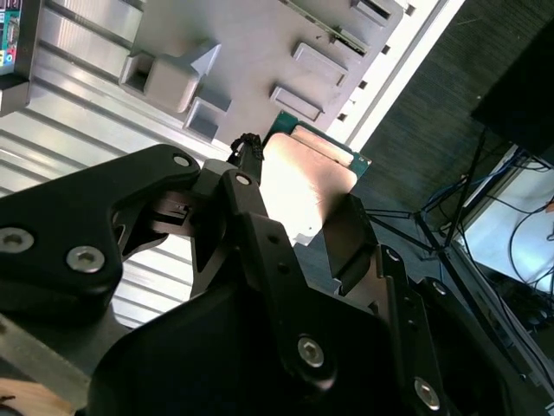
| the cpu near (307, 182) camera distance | 151 mm |
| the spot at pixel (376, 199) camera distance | 1400 mm |
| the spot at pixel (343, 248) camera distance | 141 mm |
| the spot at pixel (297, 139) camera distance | 142 mm |
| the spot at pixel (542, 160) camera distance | 912 mm |
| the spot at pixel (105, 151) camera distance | 401 mm |
